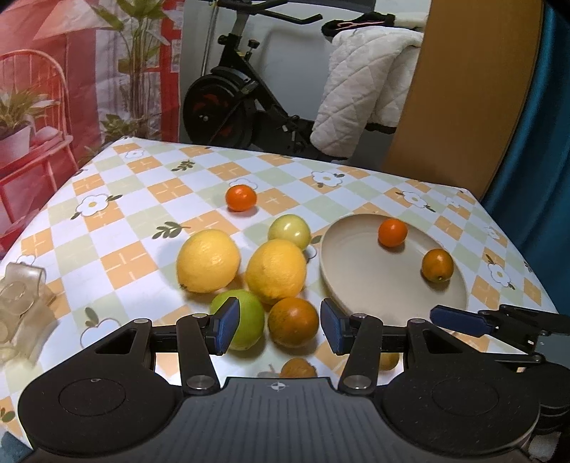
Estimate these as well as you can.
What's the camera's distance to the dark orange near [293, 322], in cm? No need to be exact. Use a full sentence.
Measured from the camera, the dark orange near [293, 322] is 20 centimeters away.
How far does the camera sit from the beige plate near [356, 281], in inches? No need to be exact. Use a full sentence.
The camera is separated from the beige plate near [356, 281] by 11 inches.
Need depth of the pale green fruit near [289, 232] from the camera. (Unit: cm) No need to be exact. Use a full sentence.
The depth of the pale green fruit near [289, 232] is 28 centimeters.
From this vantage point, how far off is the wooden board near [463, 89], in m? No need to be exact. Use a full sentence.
The wooden board near [463, 89] sits 0.46 meters from the camera.
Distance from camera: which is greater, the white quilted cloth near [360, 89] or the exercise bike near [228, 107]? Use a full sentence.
For the white quilted cloth near [360, 89] versus the exercise bike near [228, 107], the deeper object is the exercise bike.
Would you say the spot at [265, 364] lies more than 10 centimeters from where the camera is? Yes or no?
Yes.
